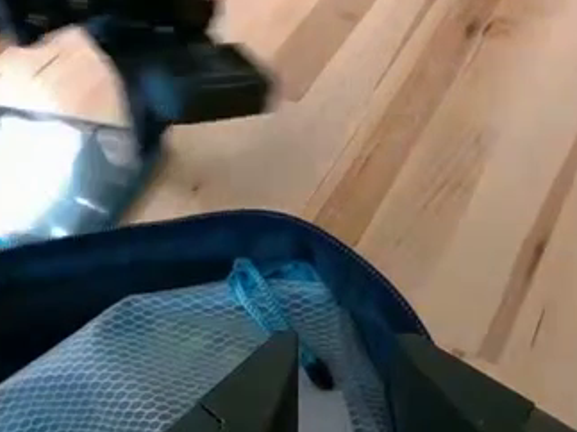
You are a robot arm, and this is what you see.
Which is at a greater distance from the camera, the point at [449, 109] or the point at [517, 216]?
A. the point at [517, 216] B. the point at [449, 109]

B. the point at [449, 109]

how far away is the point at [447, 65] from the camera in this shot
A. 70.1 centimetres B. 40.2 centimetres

B. 40.2 centimetres

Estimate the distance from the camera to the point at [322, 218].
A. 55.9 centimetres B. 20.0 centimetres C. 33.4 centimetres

C. 33.4 centimetres

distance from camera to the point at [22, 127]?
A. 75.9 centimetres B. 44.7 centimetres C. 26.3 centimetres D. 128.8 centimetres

B. 44.7 centimetres

